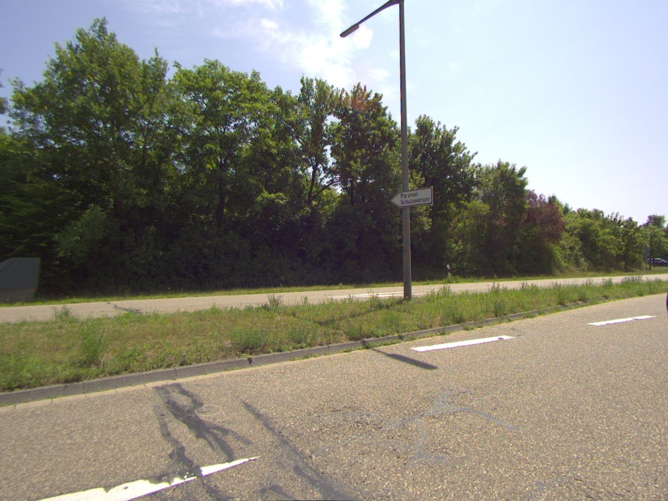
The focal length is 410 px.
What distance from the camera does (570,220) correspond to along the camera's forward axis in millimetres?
51403

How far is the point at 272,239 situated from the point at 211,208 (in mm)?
4320

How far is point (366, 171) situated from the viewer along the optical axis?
26563 mm

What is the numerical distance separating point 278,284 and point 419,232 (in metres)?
16.9

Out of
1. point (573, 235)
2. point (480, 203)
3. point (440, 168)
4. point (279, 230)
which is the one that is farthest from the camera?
point (573, 235)

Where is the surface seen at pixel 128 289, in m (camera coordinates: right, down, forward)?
(-10.03, 1.81, 19.59)

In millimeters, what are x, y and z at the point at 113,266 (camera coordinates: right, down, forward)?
(-10979, 742, 20013)

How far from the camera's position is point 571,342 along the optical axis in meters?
7.09

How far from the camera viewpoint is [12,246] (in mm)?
17763

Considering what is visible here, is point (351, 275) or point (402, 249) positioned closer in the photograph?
point (351, 275)

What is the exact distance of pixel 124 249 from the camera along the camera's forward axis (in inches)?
821

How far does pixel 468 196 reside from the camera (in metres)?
33.5

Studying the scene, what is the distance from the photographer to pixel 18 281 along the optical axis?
45.8ft

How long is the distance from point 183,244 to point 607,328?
61.9ft

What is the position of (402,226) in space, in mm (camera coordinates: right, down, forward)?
(4719, -1620, 28695)

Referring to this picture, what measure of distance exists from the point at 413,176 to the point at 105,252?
2161 cm

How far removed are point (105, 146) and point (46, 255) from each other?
5.56 metres

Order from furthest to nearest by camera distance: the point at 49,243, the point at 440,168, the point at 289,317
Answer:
the point at 440,168, the point at 49,243, the point at 289,317

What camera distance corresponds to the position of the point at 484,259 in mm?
38063

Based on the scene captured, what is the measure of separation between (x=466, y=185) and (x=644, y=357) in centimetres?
2935

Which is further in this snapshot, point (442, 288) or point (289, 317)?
point (442, 288)

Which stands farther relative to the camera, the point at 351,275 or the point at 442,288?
the point at 351,275

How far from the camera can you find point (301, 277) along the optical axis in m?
24.0
